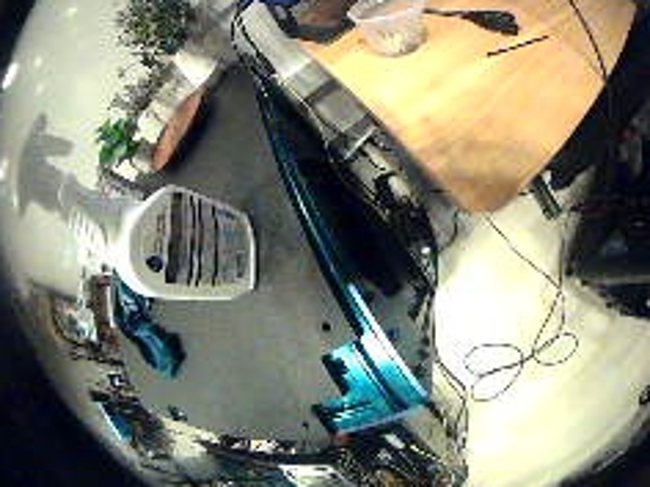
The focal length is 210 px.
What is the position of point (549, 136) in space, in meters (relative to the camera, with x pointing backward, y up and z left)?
(-0.110, 0.089, -0.225)

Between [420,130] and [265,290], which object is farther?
[265,290]

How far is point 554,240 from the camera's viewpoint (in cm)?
57.0

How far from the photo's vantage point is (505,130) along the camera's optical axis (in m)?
0.136

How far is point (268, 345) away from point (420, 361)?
0.523ft

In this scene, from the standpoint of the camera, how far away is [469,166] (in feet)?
0.509

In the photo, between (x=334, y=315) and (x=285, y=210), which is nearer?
(x=334, y=315)

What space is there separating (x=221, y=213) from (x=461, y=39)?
412mm

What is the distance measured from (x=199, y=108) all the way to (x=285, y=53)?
0.405 meters

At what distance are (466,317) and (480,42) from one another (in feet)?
3.115

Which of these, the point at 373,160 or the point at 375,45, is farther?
the point at 373,160

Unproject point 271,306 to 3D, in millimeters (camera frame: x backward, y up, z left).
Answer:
(-236, -71, 59)

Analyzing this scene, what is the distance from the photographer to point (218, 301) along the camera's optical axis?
282mm

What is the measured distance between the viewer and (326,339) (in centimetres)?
19.9

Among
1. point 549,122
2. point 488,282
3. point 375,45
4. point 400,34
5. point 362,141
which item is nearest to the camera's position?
point 549,122

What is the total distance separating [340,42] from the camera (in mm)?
275

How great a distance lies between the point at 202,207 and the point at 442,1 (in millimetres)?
565

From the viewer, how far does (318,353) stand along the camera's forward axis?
202 millimetres

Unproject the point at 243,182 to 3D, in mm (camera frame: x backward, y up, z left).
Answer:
(-293, 81, 121)

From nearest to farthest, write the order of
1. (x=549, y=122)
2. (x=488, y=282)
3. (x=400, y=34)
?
(x=549, y=122), (x=400, y=34), (x=488, y=282)

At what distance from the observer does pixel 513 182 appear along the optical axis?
134mm

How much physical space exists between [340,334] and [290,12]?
69.0 cm

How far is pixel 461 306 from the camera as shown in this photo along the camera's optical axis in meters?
0.778
